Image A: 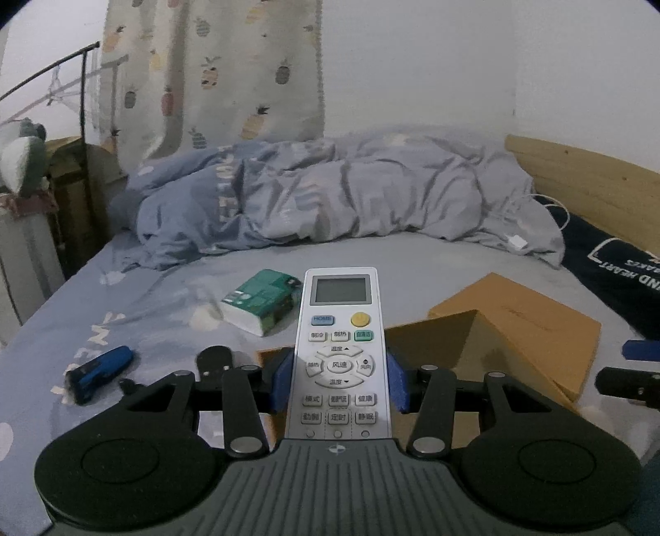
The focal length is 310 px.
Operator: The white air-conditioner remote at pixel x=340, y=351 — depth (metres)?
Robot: roughly 0.137 m
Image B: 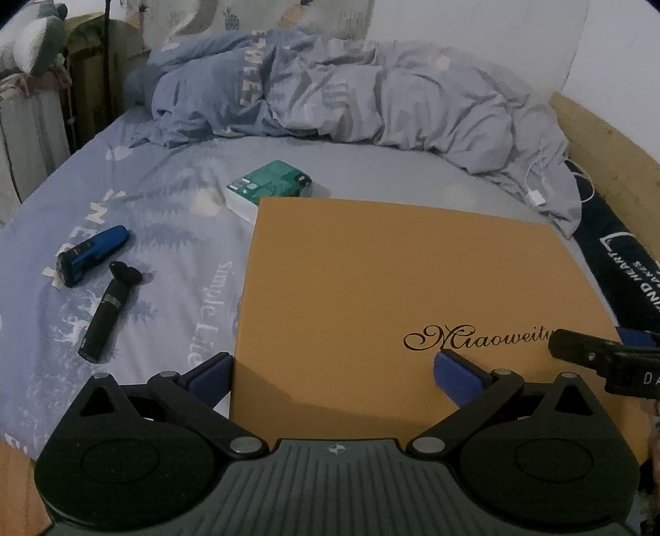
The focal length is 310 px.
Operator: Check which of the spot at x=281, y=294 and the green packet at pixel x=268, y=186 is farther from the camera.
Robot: the green packet at pixel x=268, y=186
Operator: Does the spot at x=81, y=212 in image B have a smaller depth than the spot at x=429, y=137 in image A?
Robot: yes
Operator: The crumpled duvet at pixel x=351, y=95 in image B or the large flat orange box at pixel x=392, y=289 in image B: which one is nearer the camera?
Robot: the large flat orange box
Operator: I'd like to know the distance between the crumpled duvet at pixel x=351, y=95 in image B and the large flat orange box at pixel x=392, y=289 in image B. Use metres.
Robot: roughly 0.755 m
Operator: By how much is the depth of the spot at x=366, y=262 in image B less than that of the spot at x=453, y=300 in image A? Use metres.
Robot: 0.350 m
